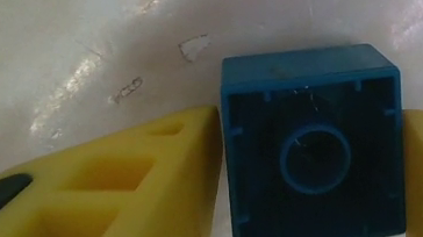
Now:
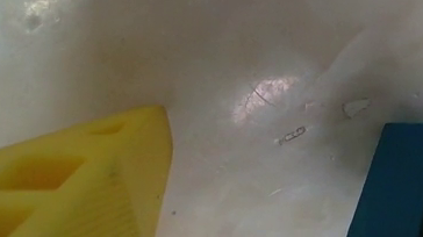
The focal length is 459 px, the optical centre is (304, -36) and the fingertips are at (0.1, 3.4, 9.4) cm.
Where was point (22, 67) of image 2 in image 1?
out of view
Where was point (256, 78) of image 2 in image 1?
[73, 23]
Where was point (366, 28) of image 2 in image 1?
out of view
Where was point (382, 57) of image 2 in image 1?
out of view
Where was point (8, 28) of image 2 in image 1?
out of view
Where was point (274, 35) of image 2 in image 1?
out of view
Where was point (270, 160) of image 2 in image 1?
[108, 124]
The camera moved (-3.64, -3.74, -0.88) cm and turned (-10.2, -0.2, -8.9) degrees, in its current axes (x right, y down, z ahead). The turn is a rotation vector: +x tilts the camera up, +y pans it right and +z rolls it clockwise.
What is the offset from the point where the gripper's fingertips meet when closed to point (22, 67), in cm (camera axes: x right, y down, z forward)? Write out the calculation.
Match in image 1: out of view, so can't triangulate
Depth by eye ≈ 9.5 cm
Right of the camera = (x - centre x) × depth / focal length = (22 - 304) × 9.5 / 459 = -5.8 cm
Down from the camera = (y - centre y) × depth / focal length = (67 - (-36)) × 9.5 / 459 = 2.1 cm
Offset = (right, down, depth) - fingertips = (-5.8, 2.1, 9.5) - (0.1, 3.4, 9.4) = (-5.9, -1.3, 0.1) cm
Would the fingertips close on that exact spot? no
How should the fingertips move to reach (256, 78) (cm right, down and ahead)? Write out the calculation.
Match in image 1: (73, 23)
Lens distortion: small
Without the rotation = (73, 23) rotated by (10.2, 0.2, 8.9) degrees = (75, -95)
Disparity in x = 75 - 256 = -181 px
Pixels from centre = 75 - 304 = -229 px
Depth = (focal length × move right - pixels from centre × move ahead) / disparity = (459 × (-3.64) - (-229) × (-0.88)) / (-181) = (-1670.76 - 201.52) / (-181) = -1872.28 / (-181) = 10.3 cm
Right of the camera = (x - centre x) × depth / focal length = (256 - 304) × 10.3 / 459 = -1.1 cm
Down from the camera = (y - centre y) × depth / focal length = (78 - (-36)) × 10.3 / 459 = 2.6 cm
Offset = (right, down, depth) - fingertips = (-1.1, 2.6, 10.3) - (0.1, 3.4, 9.4) = (-1.2, -0.8, 0.9) cm
Would the fingertips close on that exact spot? maybe
